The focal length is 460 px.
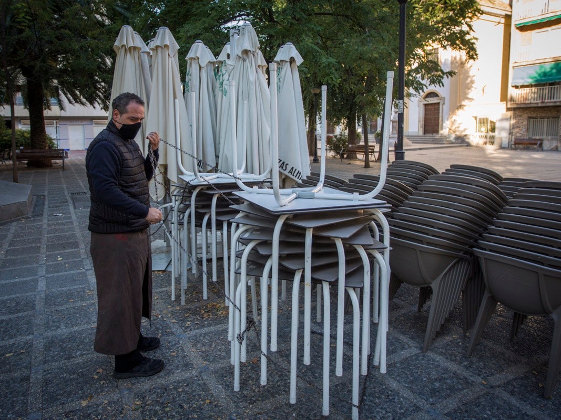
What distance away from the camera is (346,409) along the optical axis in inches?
100

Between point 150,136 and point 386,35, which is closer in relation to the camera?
point 150,136

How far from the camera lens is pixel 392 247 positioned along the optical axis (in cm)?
335

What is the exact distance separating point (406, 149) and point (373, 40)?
56.9ft

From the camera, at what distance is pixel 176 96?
4.78 m

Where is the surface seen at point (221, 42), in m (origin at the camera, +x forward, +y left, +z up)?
(10.27, 1.31, 3.74)

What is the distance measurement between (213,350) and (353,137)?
1974 centimetres

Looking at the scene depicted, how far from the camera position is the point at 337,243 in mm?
2314

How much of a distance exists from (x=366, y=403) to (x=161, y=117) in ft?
11.4

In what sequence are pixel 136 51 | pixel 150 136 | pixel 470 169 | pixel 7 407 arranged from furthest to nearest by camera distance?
pixel 136 51, pixel 470 169, pixel 150 136, pixel 7 407

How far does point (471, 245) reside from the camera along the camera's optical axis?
3287 millimetres

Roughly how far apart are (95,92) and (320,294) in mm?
16500

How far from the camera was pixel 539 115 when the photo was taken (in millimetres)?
29409

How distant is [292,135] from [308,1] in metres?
6.79

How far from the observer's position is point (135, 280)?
2918 millimetres

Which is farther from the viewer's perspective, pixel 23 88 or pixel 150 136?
pixel 23 88

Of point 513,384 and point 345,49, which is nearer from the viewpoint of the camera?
point 513,384

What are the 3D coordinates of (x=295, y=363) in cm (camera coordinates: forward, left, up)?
(237, -8, -79)

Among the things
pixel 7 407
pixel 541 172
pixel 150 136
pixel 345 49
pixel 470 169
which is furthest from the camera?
pixel 541 172

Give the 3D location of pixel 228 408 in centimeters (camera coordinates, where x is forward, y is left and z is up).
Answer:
(255, 28, -110)

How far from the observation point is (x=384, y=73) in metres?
13.4

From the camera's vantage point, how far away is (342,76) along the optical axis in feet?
46.2

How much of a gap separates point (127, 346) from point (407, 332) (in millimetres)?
2010
